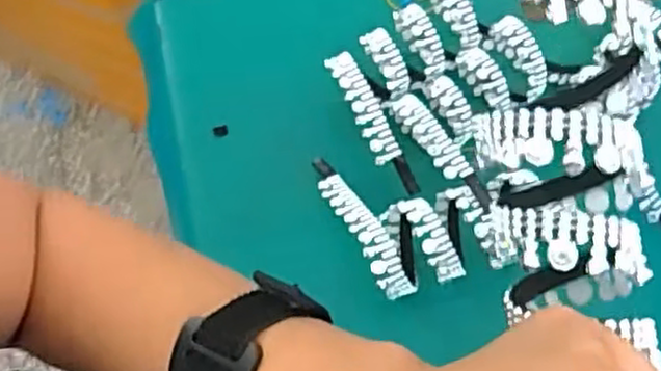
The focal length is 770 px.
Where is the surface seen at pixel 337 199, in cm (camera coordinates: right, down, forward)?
(0.5, 1.0, 55.2)

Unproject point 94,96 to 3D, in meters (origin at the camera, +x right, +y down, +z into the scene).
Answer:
(-0.422, -0.162, 1.437)

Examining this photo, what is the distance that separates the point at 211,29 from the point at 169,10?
0.130 ft

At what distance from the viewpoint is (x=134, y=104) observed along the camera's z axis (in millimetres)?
1434

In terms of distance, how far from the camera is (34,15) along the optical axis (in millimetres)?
1315

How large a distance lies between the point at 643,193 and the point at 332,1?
32.1cm

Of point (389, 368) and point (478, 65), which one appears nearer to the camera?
point (389, 368)

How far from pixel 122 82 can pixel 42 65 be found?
16.8cm

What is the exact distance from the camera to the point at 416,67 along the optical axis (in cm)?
65.4

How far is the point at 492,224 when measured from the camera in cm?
51.5

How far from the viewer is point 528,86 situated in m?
0.624

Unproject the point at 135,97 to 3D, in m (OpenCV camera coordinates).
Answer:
(-0.345, -0.158, 1.418)

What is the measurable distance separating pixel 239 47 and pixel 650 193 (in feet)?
1.192

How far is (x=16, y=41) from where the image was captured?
1.423 meters

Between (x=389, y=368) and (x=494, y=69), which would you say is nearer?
(x=389, y=368)

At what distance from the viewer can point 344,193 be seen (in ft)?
1.813

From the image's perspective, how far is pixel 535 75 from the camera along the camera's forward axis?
0.618 meters

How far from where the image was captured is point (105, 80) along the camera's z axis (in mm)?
1409

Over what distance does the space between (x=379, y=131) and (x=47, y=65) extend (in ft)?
3.489

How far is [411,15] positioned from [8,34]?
1036 mm
